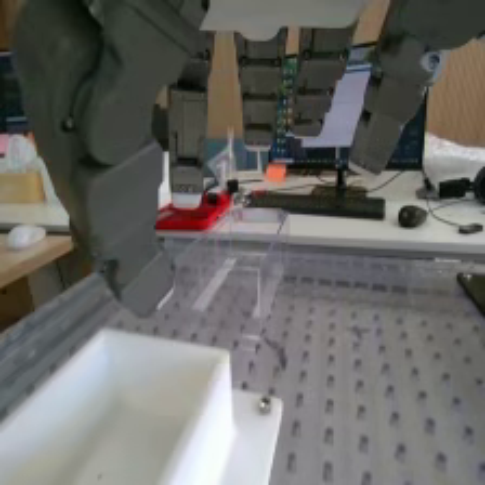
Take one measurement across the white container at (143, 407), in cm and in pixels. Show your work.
Actual size: about 17.2 cm
Edges: (20, 407), (280, 407)
Size in the image = 280 - 20 = 260 px
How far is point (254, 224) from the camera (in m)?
0.482
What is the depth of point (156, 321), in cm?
35.2
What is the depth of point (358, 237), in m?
0.744
